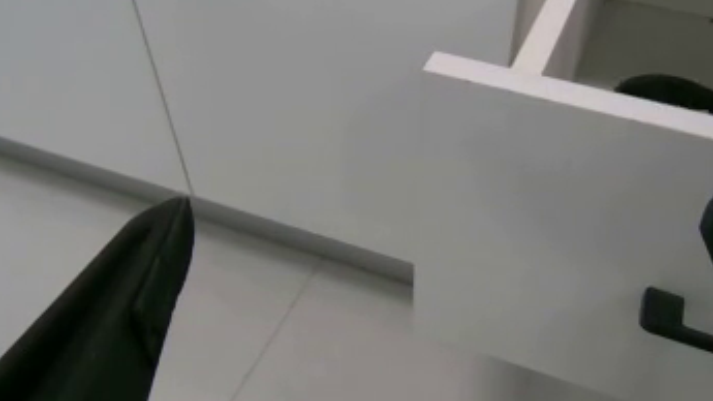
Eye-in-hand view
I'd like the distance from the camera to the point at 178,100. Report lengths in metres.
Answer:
approximately 0.774 m
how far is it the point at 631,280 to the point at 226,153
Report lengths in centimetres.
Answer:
approximately 55.0 cm
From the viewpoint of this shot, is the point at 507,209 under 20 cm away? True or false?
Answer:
false
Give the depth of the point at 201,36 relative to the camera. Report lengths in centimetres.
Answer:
approximately 69.6 cm
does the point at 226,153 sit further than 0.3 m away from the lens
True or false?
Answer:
true
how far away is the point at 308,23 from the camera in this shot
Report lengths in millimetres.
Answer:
approximately 628 mm
